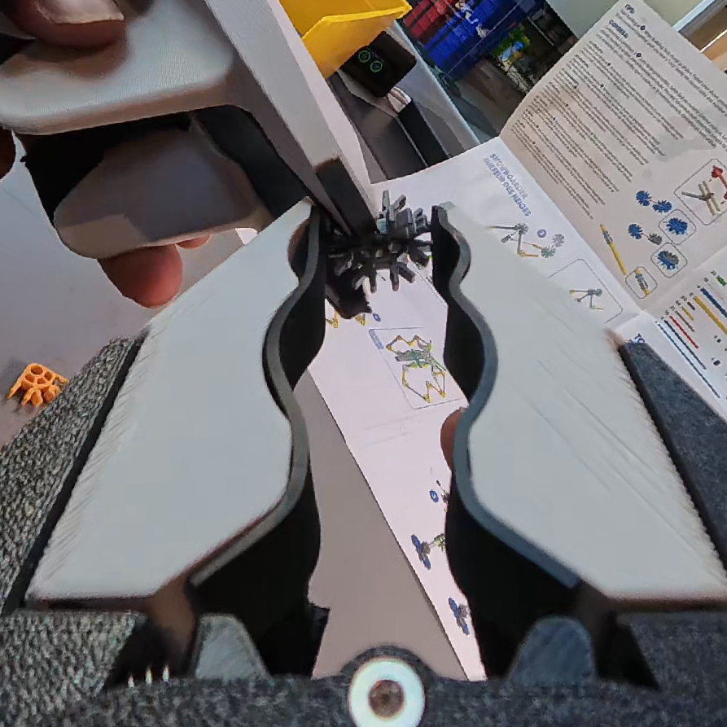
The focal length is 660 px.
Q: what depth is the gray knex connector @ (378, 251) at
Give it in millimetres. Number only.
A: 129
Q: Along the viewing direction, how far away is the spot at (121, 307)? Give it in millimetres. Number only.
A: 263
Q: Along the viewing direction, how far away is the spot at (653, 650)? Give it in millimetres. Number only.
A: 62
